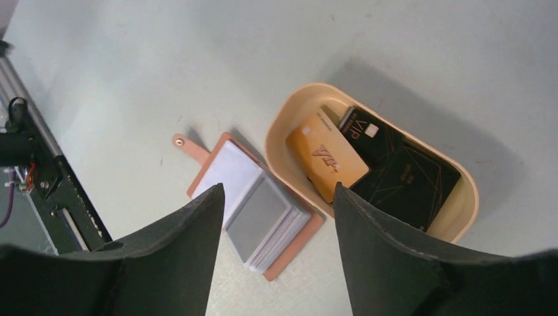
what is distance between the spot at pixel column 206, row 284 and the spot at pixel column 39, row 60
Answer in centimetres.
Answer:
Around 64.9 cm, point to point.
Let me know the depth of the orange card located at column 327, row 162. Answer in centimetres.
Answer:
28.6 cm or so.
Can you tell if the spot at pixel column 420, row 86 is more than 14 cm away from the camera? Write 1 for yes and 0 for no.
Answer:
1
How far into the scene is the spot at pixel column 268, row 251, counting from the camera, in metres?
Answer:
Close to 0.311 m.
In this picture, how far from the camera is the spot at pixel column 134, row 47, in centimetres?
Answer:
It's about 42.7 cm away.
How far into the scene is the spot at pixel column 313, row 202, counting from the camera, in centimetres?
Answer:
26.8 cm.
